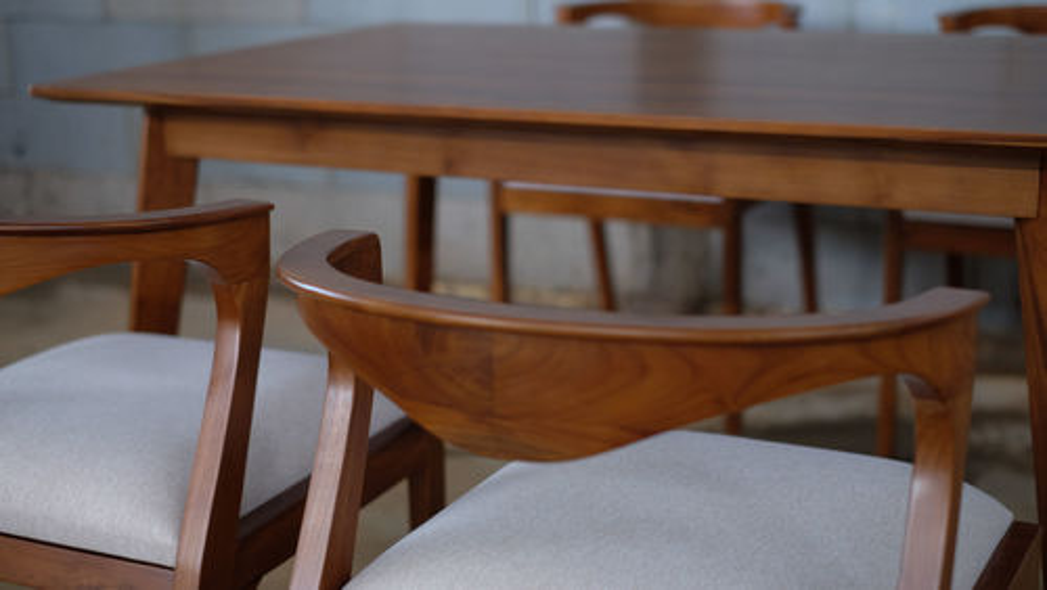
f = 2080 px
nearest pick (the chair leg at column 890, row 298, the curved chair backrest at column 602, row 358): curved chair backrest
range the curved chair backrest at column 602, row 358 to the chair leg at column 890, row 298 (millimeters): 1628
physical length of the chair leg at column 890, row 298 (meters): 0.381
